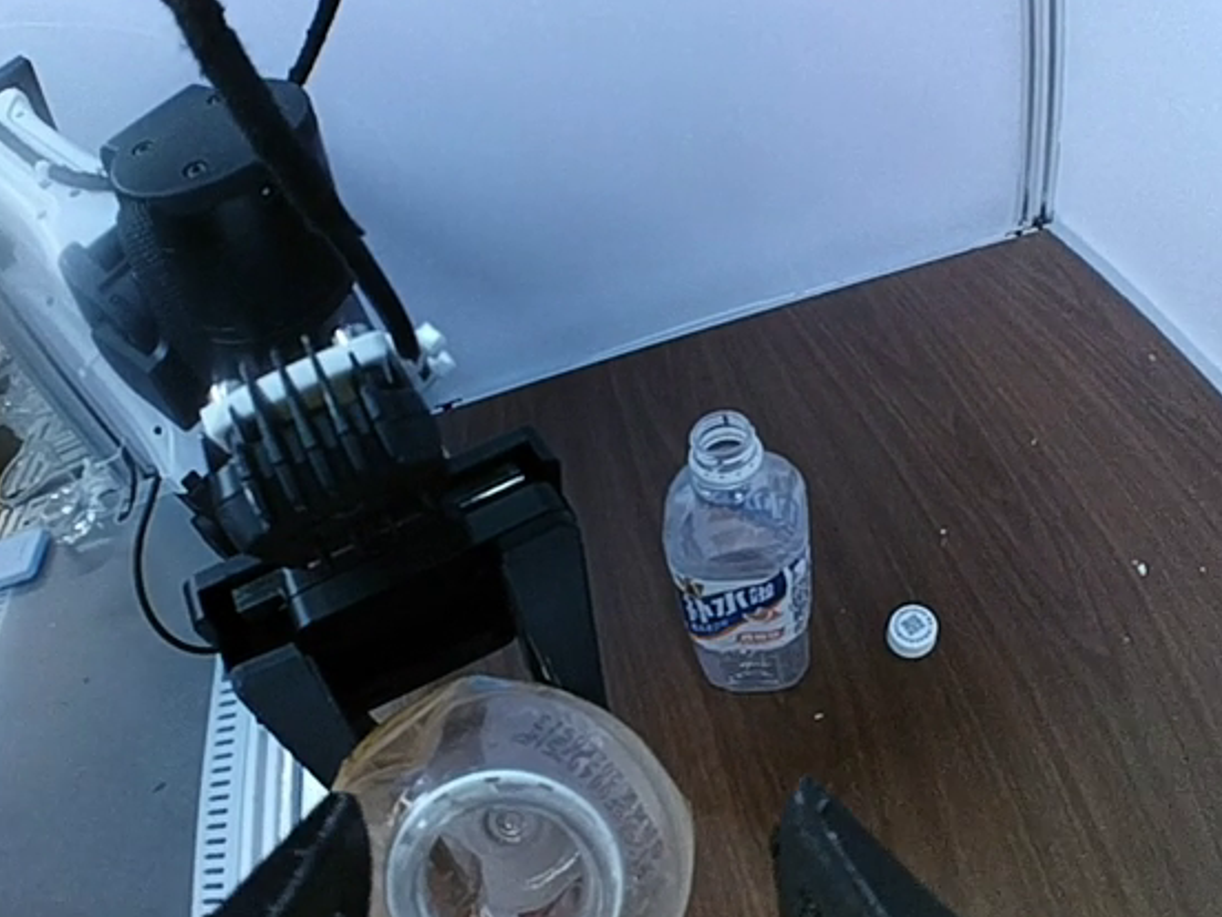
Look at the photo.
Question: Could a parallel gripper set to 10 cm close around the bottle @ (736, 508)?
Answer: Yes

Question: At what distance from the camera does the bottle @ (736, 508) appear? Tell me briefly.
Answer: Close to 30.9 cm.

Question: Depth to the white cap @ (913, 630), please. Tell me briefly.
Answer: About 39.7 cm.

